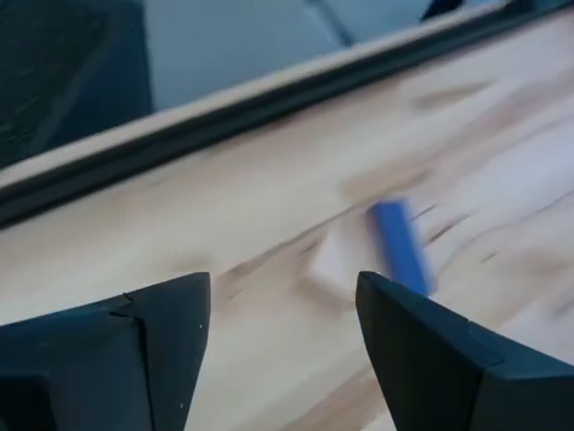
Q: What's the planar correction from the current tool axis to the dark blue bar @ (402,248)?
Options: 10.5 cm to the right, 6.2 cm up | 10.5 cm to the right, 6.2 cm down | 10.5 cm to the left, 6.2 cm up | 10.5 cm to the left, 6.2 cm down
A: 10.5 cm to the right, 6.2 cm down
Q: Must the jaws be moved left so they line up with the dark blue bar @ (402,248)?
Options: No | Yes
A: No
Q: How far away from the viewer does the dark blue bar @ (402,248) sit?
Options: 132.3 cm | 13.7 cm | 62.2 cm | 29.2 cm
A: 29.2 cm
